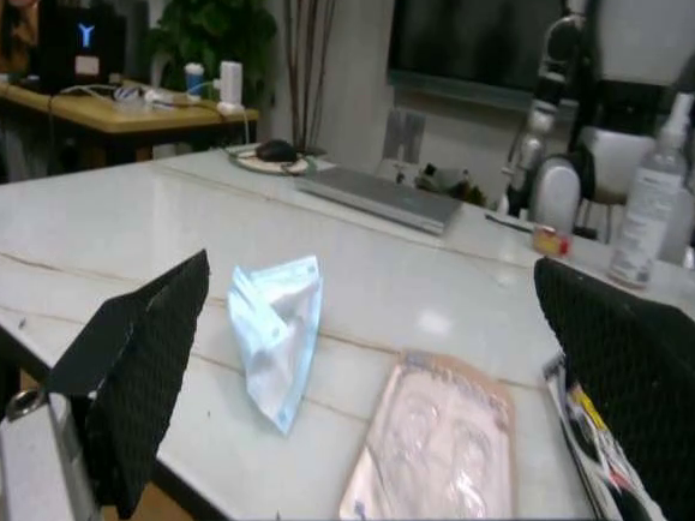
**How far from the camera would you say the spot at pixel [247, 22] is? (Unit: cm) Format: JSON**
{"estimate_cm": 271.0}

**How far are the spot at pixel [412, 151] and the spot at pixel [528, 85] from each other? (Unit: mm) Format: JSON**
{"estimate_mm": 676}

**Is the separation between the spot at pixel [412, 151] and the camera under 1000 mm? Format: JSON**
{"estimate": false}

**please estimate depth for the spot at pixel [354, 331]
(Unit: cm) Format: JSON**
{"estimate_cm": 43.2}

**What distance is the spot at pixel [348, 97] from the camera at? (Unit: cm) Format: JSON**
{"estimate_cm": 282.8}

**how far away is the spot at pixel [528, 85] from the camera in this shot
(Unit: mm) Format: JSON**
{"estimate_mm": 2144}

